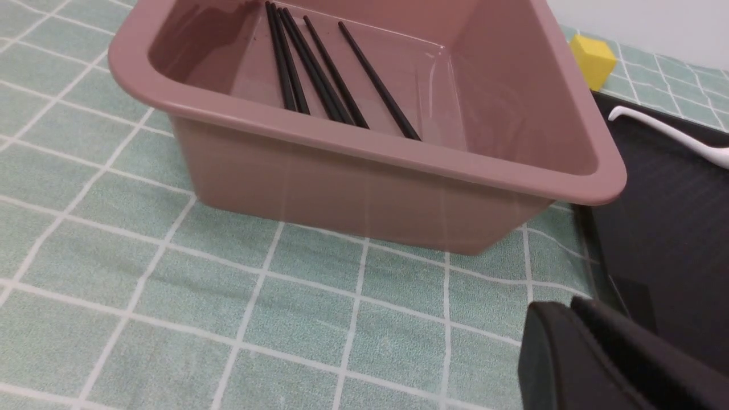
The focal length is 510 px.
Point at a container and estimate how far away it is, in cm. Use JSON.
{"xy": [471, 60], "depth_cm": 39.8}
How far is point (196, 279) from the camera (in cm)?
23.4
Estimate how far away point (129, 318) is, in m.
0.21
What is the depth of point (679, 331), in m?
0.29
